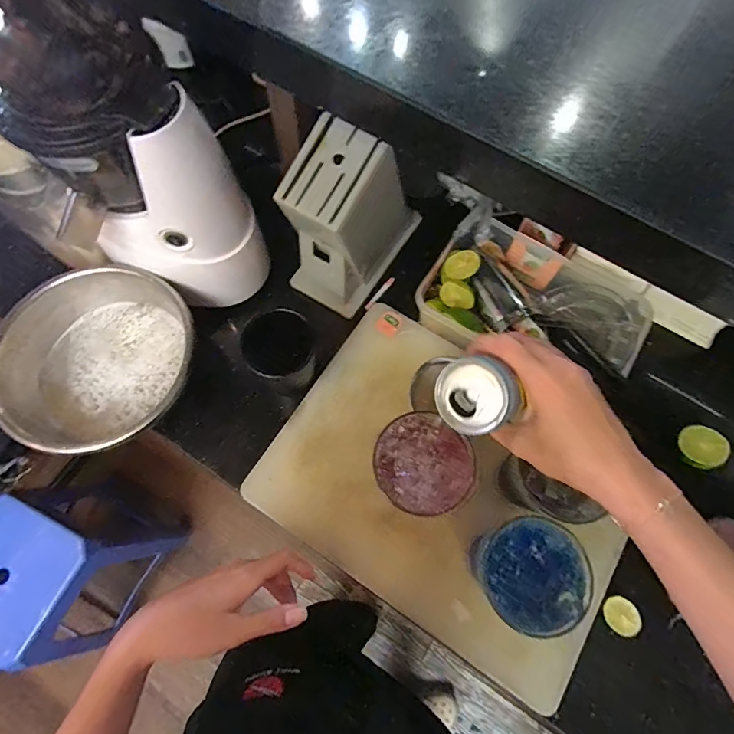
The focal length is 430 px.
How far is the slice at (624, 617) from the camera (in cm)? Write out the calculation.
Endpoints: (622, 596), (622, 637)
Real size ≈ 4.5 cm
Size in the image = 637 - 596 = 41 px
Depth = focal length × real size / size in the image = 430 × 4.5 / 41 = 47.2 cm
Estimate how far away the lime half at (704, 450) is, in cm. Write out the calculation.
Endpoints: (677, 446), (730, 446)
Real size ≈ 6.4 cm
Size in the image = 730 - 677 = 53 px
Depth = focal length × real size / size in the image = 430 × 6.4 / 53 = 51.9 cm
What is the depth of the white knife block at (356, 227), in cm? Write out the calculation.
Endpoints: (386, 143), (298, 291)
Real size ≈ 20.8 cm
Size in the image = √((386 - 298)² + (291 - 143)²) = 172 px
Depth = focal length × real size / size in the image = 430 × 20.8 / 172 = 52.0 cm
